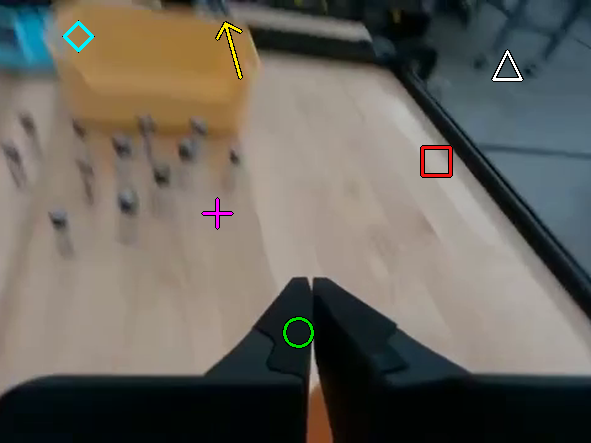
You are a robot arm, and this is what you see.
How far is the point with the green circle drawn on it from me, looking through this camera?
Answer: 0.072 m
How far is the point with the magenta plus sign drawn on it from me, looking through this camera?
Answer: 0.357 m
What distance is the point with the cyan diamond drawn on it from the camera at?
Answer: 0.418 m
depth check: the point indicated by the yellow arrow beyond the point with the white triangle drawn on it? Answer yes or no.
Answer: No
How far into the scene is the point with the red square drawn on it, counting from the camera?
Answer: 0.515 m
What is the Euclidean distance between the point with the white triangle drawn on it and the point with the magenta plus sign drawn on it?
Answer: 3.662 m
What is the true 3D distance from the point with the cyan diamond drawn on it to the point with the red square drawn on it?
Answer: 0.443 m
